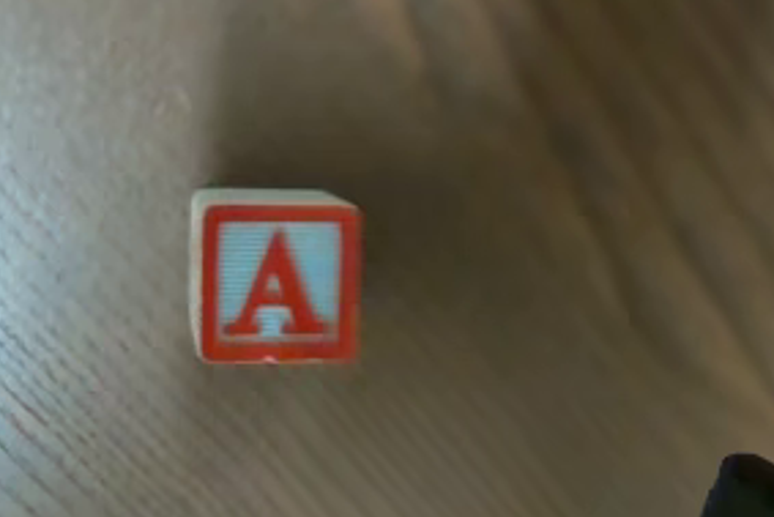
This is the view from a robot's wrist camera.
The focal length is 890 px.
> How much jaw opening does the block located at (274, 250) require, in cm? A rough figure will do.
About 3 centimetres across.
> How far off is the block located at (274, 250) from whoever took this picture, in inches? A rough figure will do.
It's 7 inches away.
